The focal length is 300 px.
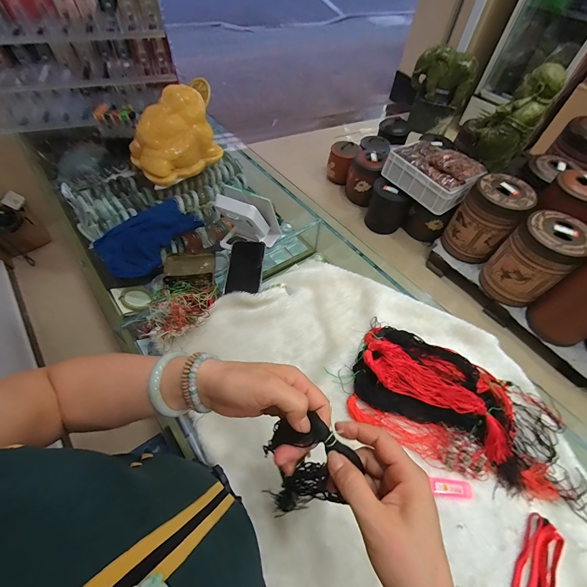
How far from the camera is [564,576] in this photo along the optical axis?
40.7 cm

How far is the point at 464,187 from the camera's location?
5.215 ft

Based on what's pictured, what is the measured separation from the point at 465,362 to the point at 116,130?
45.89 inches

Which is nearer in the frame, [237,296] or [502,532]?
[502,532]

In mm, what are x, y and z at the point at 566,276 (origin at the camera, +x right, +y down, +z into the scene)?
(1247, -79, 1357)

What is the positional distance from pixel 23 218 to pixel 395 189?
7.064 ft

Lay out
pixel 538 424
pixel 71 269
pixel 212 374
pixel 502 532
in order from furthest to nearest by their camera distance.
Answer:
pixel 71 269 → pixel 538 424 → pixel 502 532 → pixel 212 374

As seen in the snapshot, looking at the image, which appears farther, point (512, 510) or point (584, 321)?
point (584, 321)

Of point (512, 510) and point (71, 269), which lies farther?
point (71, 269)

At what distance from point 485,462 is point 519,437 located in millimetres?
95

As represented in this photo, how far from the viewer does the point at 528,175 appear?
1.745 metres

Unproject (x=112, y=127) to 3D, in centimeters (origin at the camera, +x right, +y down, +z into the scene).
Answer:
(-57.5, -52.6, 94.1)

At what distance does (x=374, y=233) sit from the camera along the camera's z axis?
83.39 inches

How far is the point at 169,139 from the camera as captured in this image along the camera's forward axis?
2.626 ft

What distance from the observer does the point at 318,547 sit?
416mm

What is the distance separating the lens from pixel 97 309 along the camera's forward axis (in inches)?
79.27

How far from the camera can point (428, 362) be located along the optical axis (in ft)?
1.817

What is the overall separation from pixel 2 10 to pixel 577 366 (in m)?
2.540

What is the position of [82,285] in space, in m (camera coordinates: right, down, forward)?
(-1.365, -0.052, 1.915)

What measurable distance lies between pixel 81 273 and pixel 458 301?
7.629ft

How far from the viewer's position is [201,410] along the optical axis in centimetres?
28.8

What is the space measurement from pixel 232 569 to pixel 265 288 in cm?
46.5

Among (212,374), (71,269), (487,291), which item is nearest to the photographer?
(212,374)
